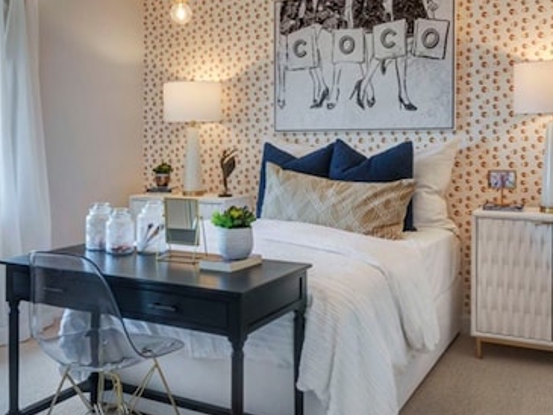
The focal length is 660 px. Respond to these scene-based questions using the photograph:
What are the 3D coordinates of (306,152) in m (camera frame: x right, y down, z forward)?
(0.20, -0.37, 4.38)

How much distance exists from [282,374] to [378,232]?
1208mm

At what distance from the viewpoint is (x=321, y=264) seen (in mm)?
2715

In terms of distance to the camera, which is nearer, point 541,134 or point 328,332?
point 328,332

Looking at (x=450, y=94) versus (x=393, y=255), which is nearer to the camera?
(x=393, y=255)

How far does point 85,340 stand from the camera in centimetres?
233

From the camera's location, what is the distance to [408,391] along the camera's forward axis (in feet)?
9.98

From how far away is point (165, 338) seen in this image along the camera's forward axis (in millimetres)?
2352

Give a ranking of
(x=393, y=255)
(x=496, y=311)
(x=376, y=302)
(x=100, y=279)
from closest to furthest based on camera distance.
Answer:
(x=100, y=279)
(x=376, y=302)
(x=393, y=255)
(x=496, y=311)

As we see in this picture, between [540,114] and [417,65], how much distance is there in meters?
0.85

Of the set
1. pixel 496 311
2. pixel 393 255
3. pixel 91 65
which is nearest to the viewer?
pixel 393 255

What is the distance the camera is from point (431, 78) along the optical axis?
4148 millimetres

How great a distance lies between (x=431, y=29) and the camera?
413cm

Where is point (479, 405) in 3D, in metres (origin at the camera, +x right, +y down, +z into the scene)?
(0.92, 0.90, 3.05)

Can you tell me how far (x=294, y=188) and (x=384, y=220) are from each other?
0.57 metres

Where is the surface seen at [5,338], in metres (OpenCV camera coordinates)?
(-1.61, 0.78, 3.80)

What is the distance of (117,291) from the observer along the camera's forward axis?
2.18 meters

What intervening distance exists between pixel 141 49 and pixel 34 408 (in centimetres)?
327

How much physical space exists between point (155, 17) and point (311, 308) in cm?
345

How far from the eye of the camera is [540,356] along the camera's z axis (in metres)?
3.79

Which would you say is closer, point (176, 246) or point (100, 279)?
point (100, 279)

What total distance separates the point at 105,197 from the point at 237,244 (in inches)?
107

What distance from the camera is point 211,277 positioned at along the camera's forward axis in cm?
214
